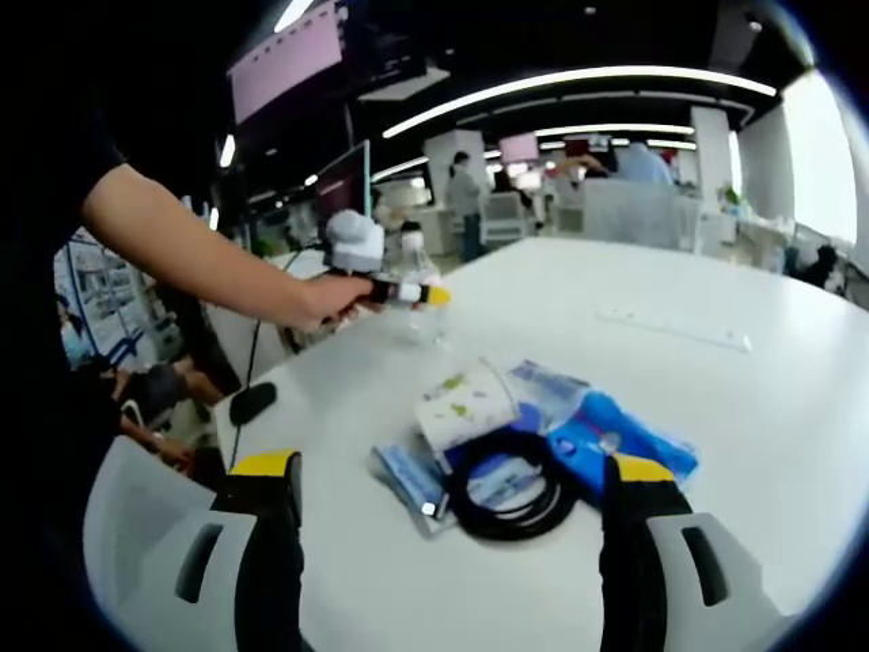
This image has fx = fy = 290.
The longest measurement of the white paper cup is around 0.08 m.
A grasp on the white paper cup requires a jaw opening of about 0.06 m.
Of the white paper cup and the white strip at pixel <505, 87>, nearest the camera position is the white paper cup.
